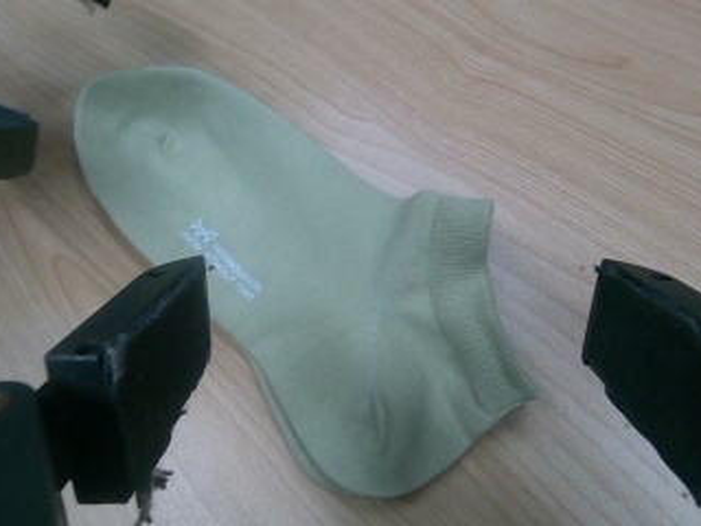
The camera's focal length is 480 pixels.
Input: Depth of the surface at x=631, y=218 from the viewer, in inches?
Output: 6.8 inches.
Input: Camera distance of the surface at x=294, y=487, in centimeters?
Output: 14.4 centimeters.
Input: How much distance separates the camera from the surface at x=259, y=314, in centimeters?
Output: 16.9 centimeters.
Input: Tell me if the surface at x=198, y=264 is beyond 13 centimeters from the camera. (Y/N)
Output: N.
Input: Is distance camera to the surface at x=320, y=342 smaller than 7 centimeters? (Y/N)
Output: N.
